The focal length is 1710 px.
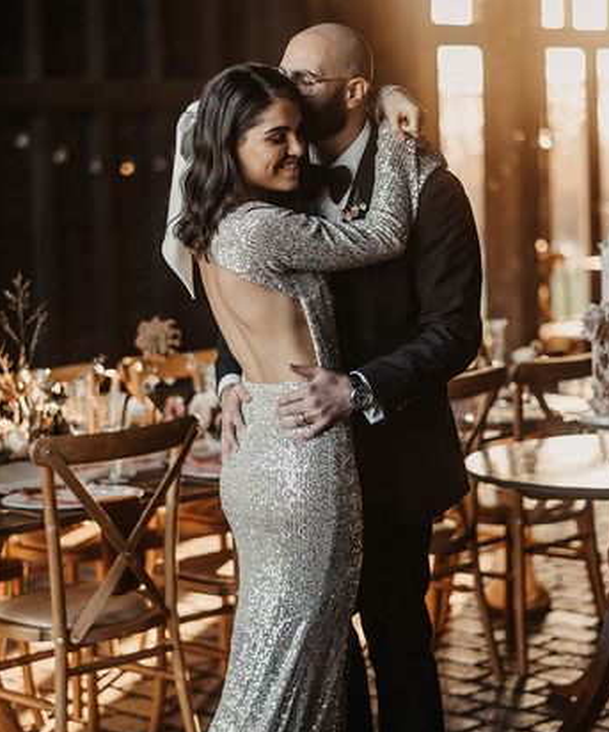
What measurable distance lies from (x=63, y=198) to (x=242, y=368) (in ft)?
17.8

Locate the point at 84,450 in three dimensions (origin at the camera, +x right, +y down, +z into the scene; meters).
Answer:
(-0.58, 0.22, 4.48)

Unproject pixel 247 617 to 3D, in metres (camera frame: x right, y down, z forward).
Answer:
(-0.13, 0.57, 3.89)

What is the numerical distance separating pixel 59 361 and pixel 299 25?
2.64 metres

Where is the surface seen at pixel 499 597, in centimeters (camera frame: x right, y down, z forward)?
(76, 90, 664)

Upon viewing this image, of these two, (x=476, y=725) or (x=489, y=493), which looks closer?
(x=476, y=725)

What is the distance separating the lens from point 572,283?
47.7ft

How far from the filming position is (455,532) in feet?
18.9

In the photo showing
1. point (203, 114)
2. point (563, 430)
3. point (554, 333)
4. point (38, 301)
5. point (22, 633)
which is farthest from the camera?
point (554, 333)

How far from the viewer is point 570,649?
6.04 meters

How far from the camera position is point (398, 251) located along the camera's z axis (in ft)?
12.6

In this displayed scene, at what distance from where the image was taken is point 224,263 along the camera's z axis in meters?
3.76

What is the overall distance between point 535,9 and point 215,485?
8.77 metres

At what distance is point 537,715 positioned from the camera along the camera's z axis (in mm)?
5313

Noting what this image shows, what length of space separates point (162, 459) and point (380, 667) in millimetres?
1798

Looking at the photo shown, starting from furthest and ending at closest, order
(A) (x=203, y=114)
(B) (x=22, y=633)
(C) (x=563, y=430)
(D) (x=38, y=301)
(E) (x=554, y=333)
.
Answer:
(E) (x=554, y=333) → (D) (x=38, y=301) → (C) (x=563, y=430) → (B) (x=22, y=633) → (A) (x=203, y=114)

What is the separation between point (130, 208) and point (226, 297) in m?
5.87

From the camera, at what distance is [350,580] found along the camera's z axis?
390 centimetres

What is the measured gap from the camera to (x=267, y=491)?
3.86 metres

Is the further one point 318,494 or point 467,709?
point 467,709

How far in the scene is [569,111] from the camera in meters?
14.2

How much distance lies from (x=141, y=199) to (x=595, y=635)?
4.38m

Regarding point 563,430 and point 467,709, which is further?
point 563,430
